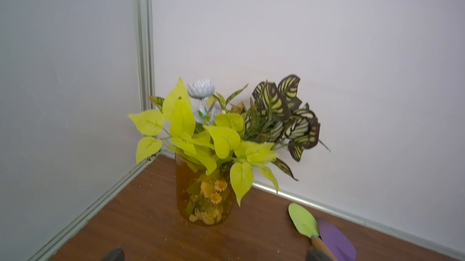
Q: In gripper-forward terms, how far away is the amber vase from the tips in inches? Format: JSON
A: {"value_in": 9.3}
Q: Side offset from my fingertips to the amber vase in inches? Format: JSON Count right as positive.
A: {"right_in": -0.5}
